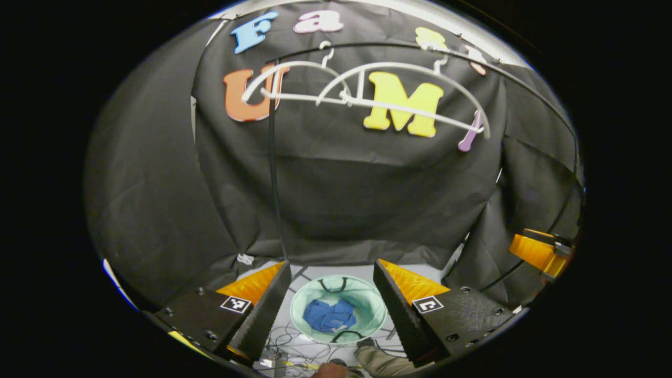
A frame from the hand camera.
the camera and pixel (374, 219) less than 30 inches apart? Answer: No
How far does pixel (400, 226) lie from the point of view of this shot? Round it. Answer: 39 inches
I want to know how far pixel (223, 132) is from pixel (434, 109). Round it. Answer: 35 inches
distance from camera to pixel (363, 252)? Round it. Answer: 46 inches
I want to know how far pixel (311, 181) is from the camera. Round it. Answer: 29 inches
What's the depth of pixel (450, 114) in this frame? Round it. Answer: 21 inches
